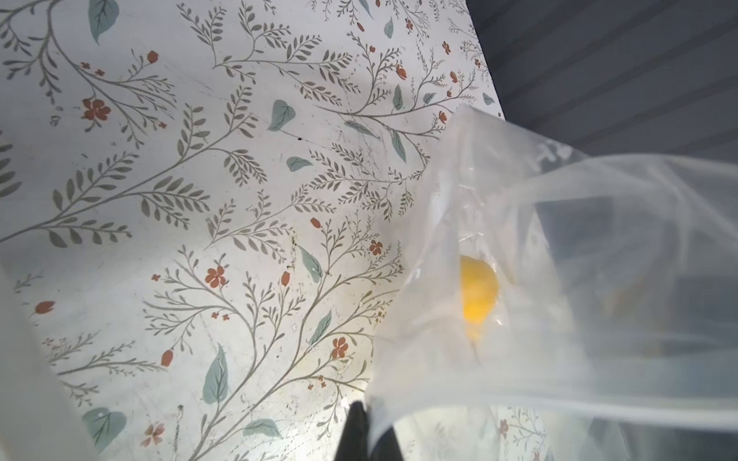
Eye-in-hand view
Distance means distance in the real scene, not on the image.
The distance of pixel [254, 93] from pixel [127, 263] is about 14.6 cm.
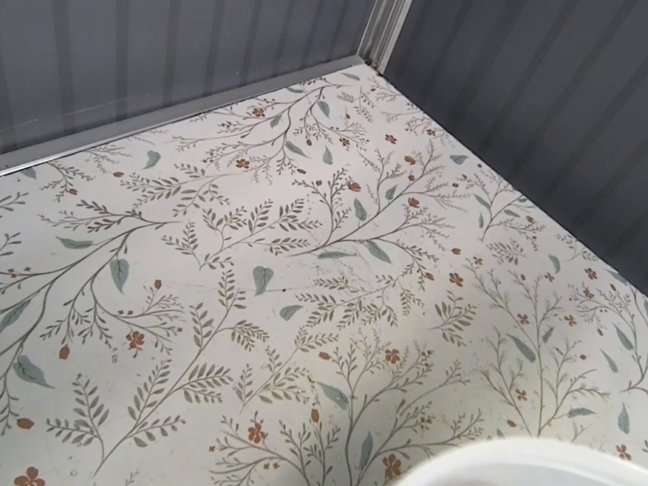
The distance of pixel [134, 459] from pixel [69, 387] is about 6.7 cm.
